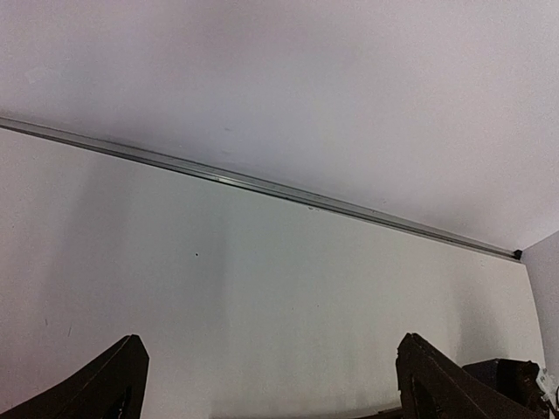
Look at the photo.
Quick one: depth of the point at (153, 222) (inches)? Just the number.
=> 10
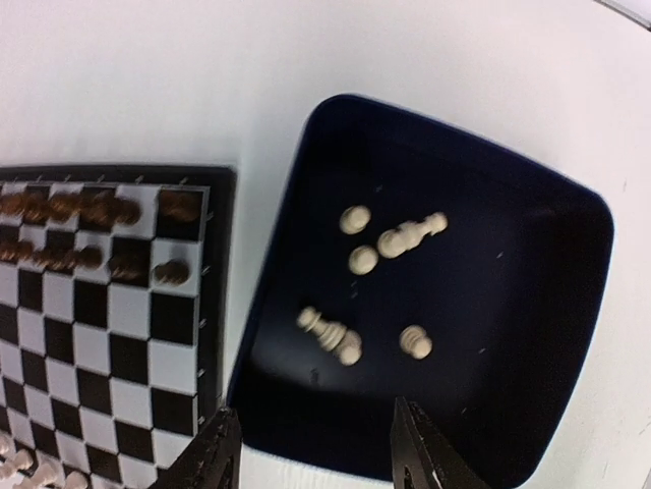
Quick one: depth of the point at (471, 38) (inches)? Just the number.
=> 8
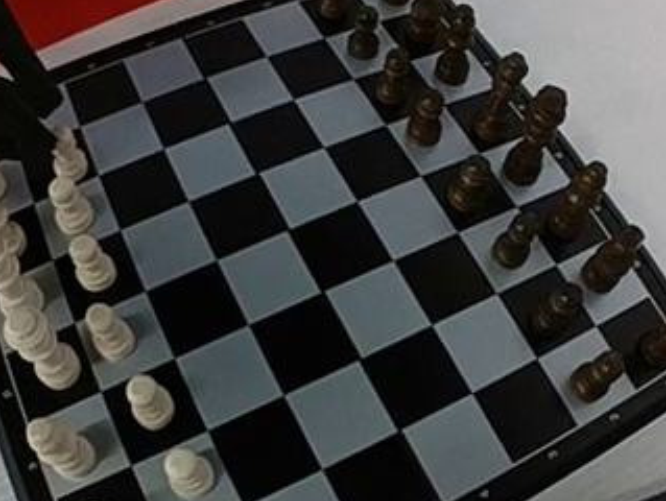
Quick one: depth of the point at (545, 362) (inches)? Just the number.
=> 11
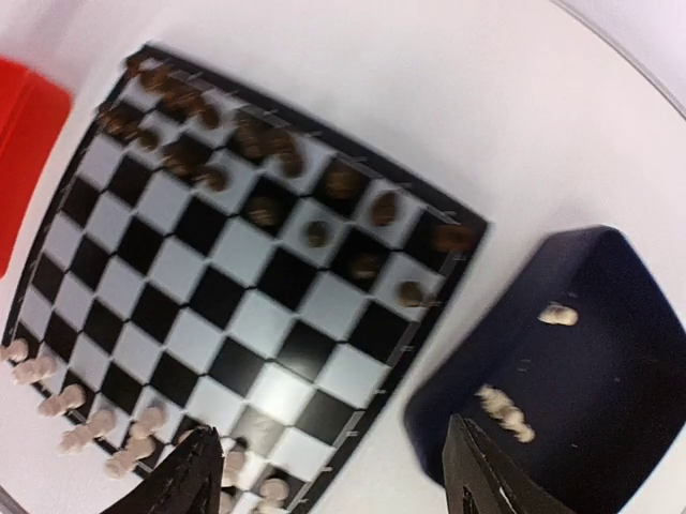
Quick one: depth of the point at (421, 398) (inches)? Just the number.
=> 8
